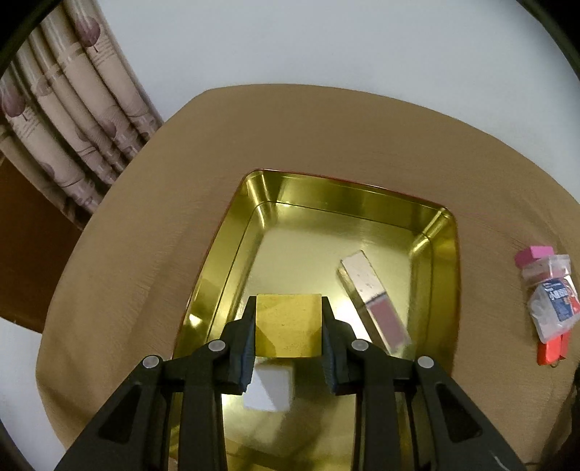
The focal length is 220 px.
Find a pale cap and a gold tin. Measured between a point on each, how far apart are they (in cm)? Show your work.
Pale cap: pixel (372, 294), depth ≈ 14.6 cm
Gold tin: pixel (440, 250), depth ≈ 15.5 cm
Difference across the image ≈ 7.6 cm
Depth difference = 15.5 − 14.6 = 0.9 cm
Total distance = √(difference across the image² + depth difference²) = √(7.6² + 0.9²) = 7.7 cm
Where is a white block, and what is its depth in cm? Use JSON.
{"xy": [270, 393], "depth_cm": 11.8}
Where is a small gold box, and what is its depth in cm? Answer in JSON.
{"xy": [288, 324], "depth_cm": 10.0}
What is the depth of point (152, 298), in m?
0.18
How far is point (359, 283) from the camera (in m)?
0.15
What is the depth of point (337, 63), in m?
0.30
